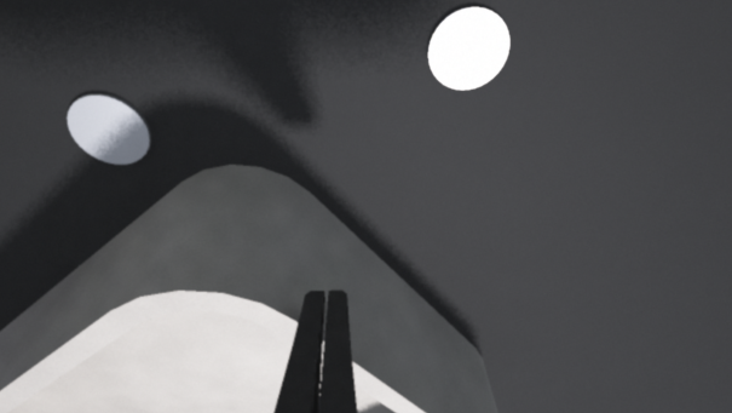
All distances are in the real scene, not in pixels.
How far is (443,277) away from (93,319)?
135mm

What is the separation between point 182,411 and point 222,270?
0.603 ft

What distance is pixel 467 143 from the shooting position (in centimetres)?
15.4

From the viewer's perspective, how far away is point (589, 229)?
0.595 feet

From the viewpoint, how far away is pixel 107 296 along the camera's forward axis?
12.3 cm

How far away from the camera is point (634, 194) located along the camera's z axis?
17.1 centimetres

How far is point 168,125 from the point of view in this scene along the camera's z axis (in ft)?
0.48

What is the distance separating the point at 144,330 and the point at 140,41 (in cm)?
13.8

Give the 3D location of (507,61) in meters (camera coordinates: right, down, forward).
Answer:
(0.045, -0.046, 0.137)

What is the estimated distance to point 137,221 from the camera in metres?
0.17

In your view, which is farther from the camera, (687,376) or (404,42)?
(687,376)

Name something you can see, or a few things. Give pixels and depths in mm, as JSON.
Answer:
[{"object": "coin", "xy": [109, 128], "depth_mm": 144}]

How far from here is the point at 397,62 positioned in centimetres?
13.6

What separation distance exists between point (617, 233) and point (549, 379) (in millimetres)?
112

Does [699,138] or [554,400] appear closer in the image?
[699,138]

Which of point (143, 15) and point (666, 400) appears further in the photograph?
point (666, 400)

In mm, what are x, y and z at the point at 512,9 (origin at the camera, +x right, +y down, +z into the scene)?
(44, -59, 128)

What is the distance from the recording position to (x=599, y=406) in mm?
271
